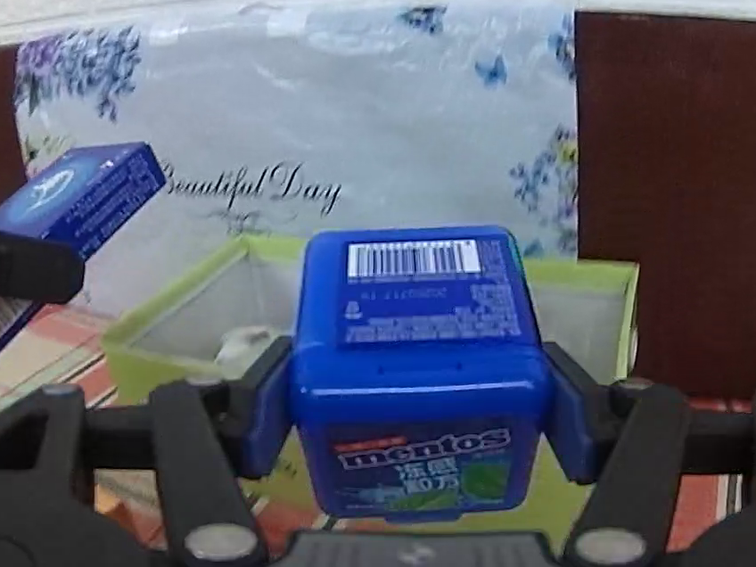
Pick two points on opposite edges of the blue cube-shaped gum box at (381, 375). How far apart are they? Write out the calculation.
True size: about 4.7 cm
Opposite edges: (291, 379), (549, 369)
Size in pixels = sqrt((549 - 291)^2 + (379 - 369)^2) = 258 px
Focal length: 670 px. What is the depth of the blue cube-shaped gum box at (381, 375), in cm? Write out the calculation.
Depth = focal length * true size / size in pixels = 670 * 4.7 / 258 = 12.2 cm
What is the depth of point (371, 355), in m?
0.12
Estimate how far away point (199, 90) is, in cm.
46.7
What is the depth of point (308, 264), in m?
0.14
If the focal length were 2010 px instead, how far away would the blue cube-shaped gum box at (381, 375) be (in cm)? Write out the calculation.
Depth = focal length * true size / size in pixels = 2010 * 4.7 / 258 = 36.6 cm
